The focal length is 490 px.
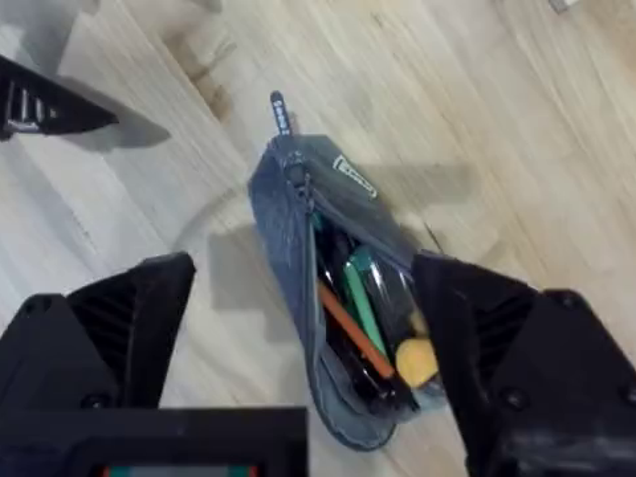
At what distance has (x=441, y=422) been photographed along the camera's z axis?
415 mm

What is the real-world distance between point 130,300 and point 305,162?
0.580ft

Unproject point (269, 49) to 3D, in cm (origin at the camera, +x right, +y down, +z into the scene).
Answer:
(-3.8, -14.7, 37.2)

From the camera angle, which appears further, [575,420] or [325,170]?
[325,170]

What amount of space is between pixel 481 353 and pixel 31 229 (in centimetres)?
37.0

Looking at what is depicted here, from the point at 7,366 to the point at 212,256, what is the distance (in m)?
0.27

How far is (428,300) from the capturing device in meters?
0.17

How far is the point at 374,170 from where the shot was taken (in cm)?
38.7

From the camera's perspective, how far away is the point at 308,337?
317mm

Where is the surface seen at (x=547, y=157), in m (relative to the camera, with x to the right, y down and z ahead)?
(0.183, -0.065, 0.393)

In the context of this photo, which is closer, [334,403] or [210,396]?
[334,403]

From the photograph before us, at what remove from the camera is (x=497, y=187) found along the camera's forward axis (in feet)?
1.29

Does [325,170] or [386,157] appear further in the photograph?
[386,157]

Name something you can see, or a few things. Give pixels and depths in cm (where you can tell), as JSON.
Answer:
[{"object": "orange pen", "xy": [350, 330], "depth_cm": 36.0}, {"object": "green pen", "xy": [363, 298], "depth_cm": 36.2}, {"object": "bag", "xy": [326, 277]}]

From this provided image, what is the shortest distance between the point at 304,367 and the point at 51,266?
0.726 feet

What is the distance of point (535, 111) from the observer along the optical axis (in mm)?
388

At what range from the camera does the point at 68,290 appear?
387 millimetres

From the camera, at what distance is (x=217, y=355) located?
399 mm
